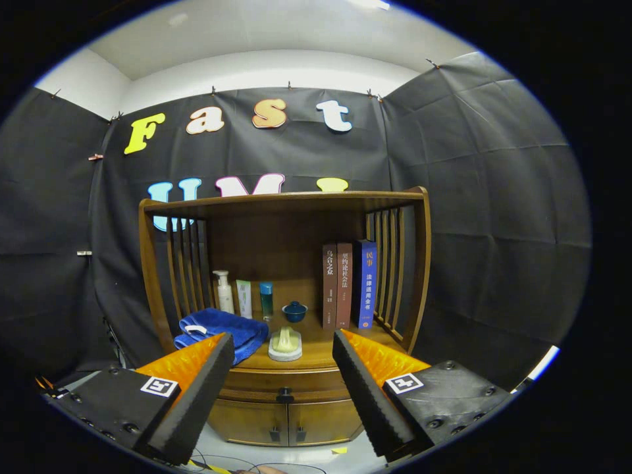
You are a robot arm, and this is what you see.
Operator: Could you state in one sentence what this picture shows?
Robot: The picture shows a fisheye view of an open gripper facing a wooden cabinet that holds toiletries, a cloth and books.
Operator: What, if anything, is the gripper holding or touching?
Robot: The gripper does not appear to be holding or touching anything.
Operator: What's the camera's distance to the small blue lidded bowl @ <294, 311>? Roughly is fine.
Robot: It's 59 cm away.
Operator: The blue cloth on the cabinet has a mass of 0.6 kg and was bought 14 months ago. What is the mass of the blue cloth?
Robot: The mass of the blue cloth is 0.6 kg.
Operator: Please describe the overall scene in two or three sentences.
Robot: A wooden cabinet with an open shelf area stands in front of dark fabric hung along the walls. Toiletries, a blue cloth, a small bowl and several upright books rest on it, while colourful letters decorate the backdrop above. The two jaws of a gripper extend into the foreground.
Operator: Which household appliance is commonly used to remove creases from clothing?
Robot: An iron
